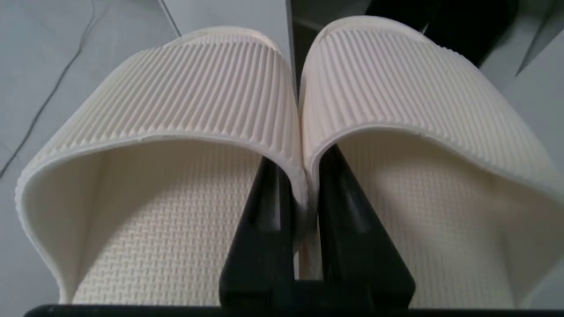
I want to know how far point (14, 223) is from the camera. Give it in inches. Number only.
31.3
